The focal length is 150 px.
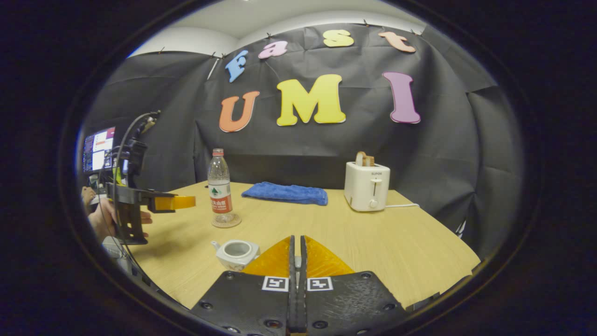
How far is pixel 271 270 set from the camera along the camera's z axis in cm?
7.9

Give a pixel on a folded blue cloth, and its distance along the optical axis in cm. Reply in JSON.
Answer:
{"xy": [287, 192], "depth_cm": 63.3}

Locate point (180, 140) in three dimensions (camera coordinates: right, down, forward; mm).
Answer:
(-917, -273, 834)

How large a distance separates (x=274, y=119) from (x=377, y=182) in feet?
2.068

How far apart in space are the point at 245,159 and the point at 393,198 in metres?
0.815

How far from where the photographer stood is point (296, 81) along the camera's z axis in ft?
2.265

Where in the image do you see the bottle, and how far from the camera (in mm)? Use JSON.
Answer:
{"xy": [220, 191], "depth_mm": 346}

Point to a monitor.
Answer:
(98, 149)

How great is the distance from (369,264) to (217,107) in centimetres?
127.4

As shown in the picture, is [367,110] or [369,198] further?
[367,110]

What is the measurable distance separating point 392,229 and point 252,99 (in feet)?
3.322

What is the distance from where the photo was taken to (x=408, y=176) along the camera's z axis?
1.853 feet

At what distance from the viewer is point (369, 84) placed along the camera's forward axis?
545 mm

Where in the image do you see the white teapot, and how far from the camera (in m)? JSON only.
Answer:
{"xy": [237, 252], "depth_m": 0.189}

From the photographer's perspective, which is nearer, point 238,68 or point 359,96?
point 359,96

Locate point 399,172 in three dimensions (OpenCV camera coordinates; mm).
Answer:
(463, 4, 589)

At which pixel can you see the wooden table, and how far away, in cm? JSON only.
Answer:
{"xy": [372, 248], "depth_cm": 25.3}

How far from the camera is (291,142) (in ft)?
2.428

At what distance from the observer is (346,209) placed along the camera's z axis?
1.606ft

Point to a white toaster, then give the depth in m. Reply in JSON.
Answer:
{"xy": [367, 187], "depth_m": 0.434}

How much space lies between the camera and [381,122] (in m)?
0.559

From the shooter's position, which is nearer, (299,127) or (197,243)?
(197,243)

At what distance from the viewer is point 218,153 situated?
0.352 m
